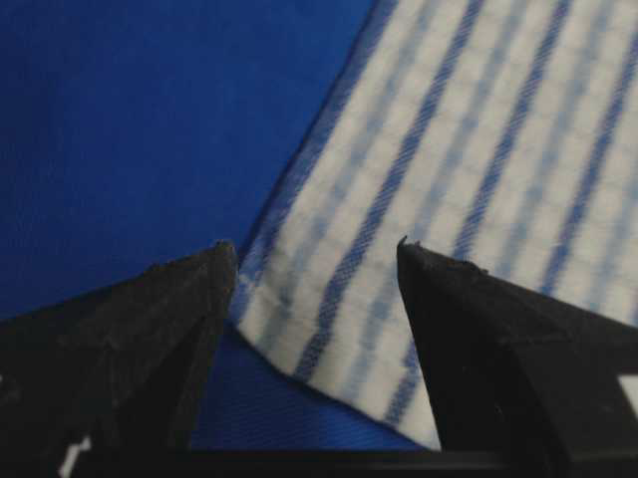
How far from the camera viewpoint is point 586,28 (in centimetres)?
19.4

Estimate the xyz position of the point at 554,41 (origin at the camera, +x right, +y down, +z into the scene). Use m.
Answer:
(0.076, -0.059, 0.194)

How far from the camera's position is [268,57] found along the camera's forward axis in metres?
0.191

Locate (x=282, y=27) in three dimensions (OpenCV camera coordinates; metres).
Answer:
(-0.008, -0.064, 0.194)

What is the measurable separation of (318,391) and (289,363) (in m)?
0.011

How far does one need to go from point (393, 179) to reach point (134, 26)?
0.090m

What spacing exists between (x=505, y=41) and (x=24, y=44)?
145 mm

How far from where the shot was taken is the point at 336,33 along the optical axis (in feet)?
0.644

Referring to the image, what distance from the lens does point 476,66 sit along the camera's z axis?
0.191 meters

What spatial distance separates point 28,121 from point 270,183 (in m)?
0.073

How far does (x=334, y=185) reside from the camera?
0.181m

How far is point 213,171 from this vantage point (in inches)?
7.17

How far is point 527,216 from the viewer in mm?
174

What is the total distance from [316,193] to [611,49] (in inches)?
4.02

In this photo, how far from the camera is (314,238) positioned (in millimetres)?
177

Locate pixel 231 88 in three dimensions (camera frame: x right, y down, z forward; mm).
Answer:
(-22, -43, 187)

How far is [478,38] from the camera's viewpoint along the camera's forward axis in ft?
0.632

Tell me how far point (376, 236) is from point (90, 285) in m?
0.080
